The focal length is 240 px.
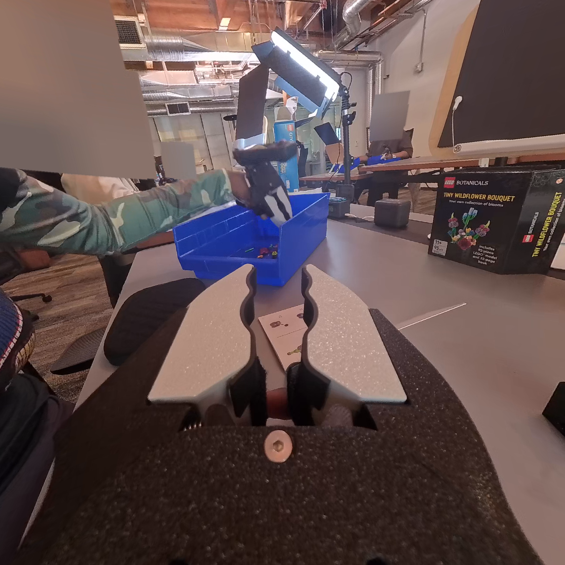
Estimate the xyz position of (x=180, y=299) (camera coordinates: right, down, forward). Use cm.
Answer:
(-15.2, 2.6, 35.4)

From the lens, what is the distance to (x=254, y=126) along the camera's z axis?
1.232 m

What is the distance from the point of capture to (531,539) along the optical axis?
11.7 cm

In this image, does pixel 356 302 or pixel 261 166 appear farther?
pixel 261 166

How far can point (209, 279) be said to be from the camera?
44.0 cm

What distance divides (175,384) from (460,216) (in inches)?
17.22

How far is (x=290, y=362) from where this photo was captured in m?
0.237

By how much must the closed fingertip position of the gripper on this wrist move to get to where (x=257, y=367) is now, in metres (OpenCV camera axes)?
(-0.021, 0.085, 0.070)

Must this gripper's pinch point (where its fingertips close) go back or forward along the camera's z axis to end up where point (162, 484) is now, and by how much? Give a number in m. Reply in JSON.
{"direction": "back", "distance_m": 0.100}

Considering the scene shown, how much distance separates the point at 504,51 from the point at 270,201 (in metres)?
0.423

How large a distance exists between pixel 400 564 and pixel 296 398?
0.556ft

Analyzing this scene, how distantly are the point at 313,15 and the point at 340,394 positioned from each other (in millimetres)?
5525

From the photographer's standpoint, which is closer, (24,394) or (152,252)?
(24,394)

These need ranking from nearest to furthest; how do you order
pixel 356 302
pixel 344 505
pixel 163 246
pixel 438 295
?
pixel 344 505 < pixel 356 302 < pixel 438 295 < pixel 163 246

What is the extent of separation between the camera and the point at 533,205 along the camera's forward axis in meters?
0.287

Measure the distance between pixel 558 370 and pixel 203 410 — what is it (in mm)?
283

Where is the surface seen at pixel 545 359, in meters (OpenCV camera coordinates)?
(0.228, 0.067, 0.206)

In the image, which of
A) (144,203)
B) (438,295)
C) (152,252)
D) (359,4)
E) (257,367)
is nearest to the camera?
(257,367)

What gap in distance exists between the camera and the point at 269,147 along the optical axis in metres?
0.403

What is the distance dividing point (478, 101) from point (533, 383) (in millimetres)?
450

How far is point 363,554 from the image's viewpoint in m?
0.038

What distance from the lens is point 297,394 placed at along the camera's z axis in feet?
0.656

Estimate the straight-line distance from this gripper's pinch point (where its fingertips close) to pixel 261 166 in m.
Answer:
0.386

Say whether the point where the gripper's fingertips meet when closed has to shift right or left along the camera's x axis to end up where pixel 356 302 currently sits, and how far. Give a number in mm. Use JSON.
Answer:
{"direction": "right", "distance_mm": 33}

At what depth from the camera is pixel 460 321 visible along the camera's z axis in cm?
26.2

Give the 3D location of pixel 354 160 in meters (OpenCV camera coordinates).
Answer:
(0.867, -1.469, 2.856)

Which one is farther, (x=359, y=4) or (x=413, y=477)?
(x=359, y=4)
